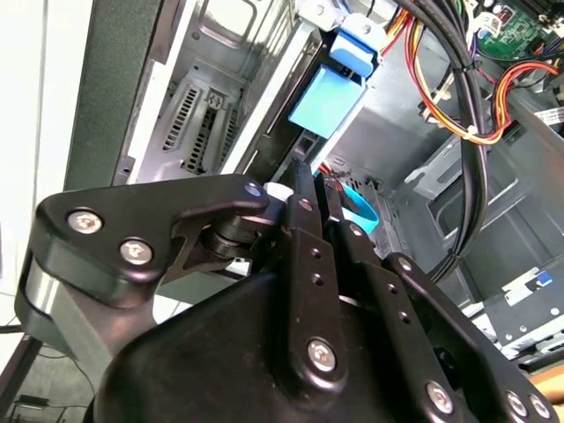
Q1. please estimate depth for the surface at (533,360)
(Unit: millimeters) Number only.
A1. 273

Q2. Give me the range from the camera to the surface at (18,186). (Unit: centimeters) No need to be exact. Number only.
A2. 38

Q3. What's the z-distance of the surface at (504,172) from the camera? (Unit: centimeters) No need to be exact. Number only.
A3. 25

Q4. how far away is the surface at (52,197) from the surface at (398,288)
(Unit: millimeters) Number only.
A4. 87

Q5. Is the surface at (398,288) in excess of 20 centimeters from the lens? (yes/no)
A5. No

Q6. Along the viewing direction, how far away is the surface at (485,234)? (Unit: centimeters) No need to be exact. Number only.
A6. 25

